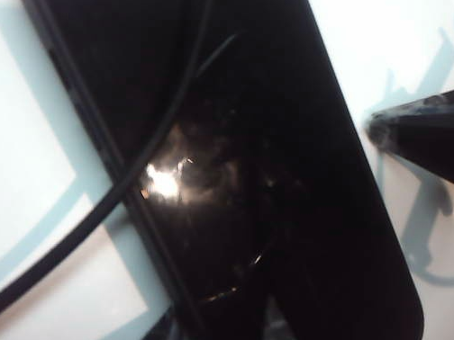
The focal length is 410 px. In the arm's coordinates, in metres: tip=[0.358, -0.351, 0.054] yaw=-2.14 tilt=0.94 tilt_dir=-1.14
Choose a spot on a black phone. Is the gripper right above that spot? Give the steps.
Black phone: at (254, 206)
Where the gripper would land: (216, 319)
Gap right in the picture ≈ 0.008 m
Gap up in the picture ≈ 0.028 m
Picture right, in the arm's axes = (cos(yaw), sin(yaw)) = (cos(-2.14), sin(-2.14)) = (-0.539, -0.842)
Picture up, in the arm's axes = (-sin(yaw), cos(yaw)) = (0.842, -0.539)
Move = gap right · picture right + gap up · picture up = 0.008 · (-0.539, -0.842) + 0.028 · (0.842, -0.539) = (0.019, -0.022) m
Target = tip + move = (0.358, -0.351) + (0.019, -0.022) = (0.377, -0.373) m
Length of the move = √(0.019² + (-0.022)²) = 0.029 m
Lined up (within 0.02 m)? 0.029 ≥ 0.02, so no
